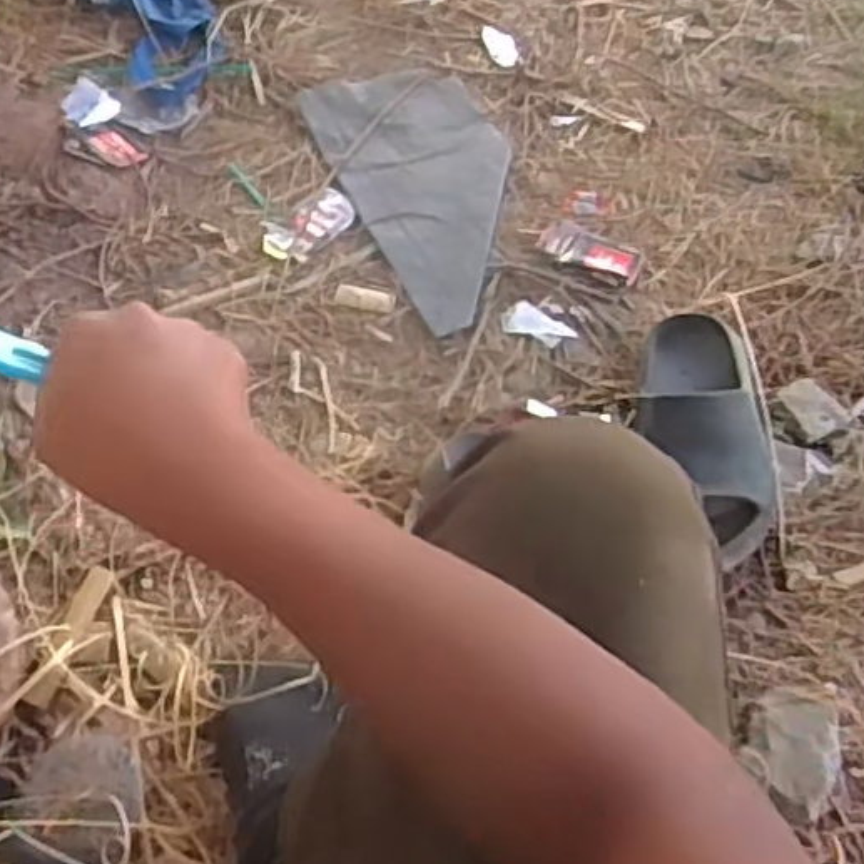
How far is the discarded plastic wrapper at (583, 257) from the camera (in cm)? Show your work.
Edge pixels: (543, 233), (638, 276)
Real size ≈ 11.3 cm
Size in pixels = √((638 - 543)² + (276 - 233)²) = 104 px
Focal length ≈ 1050 px
Depth = focal length × real size / size in pixels = 1050 × 11.3 / 104 = 114.1 cm
